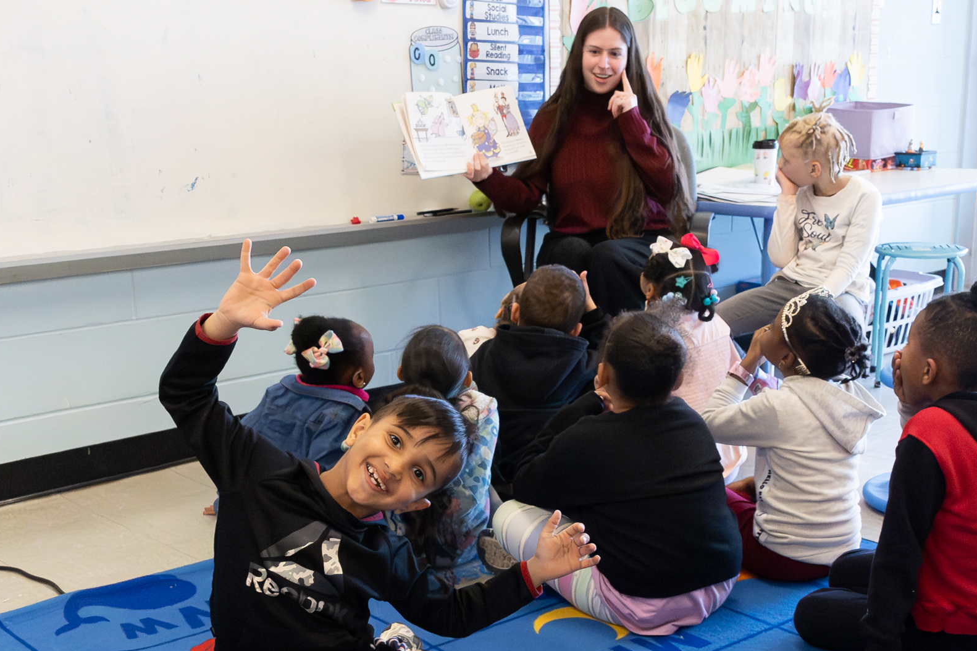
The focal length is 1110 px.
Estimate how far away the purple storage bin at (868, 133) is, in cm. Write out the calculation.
Opposite edges: (826, 110), (914, 110)
Actual size ≈ 37.0 cm
Size in the image = 914 − 826 = 88 px
Depth = focal length × actual size / size in the image = 1110 × 37.0 / 88 = 466.7 cm
